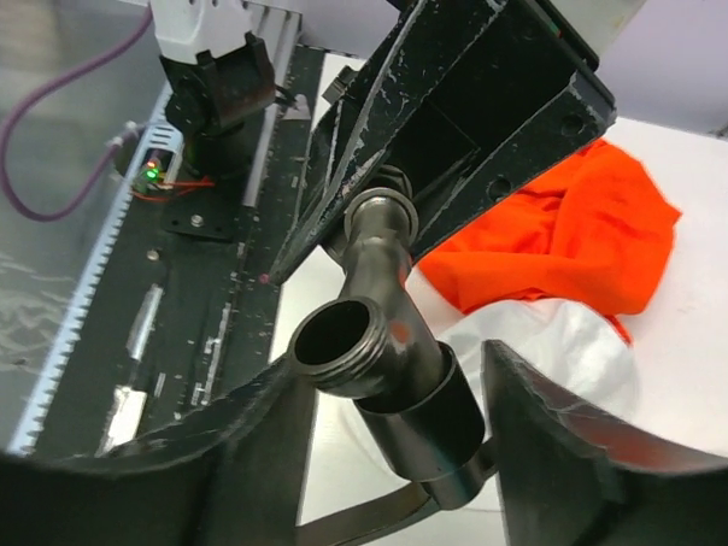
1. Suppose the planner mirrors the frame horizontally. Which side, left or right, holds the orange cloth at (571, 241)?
left
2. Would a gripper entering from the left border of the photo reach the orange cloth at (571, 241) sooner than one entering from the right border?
no
